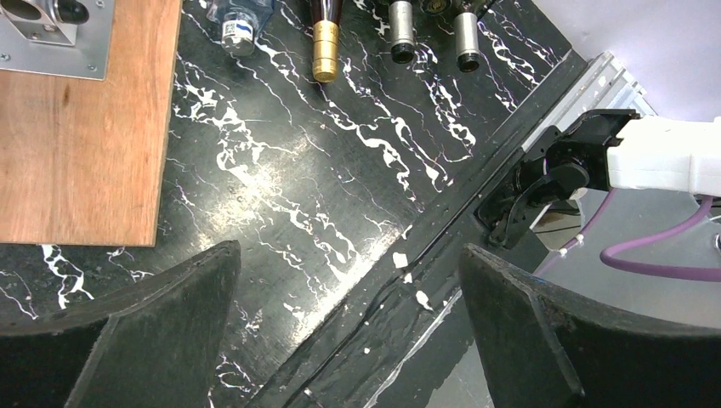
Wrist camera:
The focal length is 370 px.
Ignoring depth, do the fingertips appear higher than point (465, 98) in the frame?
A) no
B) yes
A) no

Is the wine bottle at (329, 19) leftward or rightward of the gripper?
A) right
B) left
B) left

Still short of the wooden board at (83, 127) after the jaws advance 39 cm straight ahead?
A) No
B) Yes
A) No

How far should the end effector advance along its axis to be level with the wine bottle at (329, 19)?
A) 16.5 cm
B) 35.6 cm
B) 35.6 cm

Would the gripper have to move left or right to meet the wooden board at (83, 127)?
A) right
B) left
B) left

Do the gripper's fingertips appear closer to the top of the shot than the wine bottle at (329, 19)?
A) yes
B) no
B) no

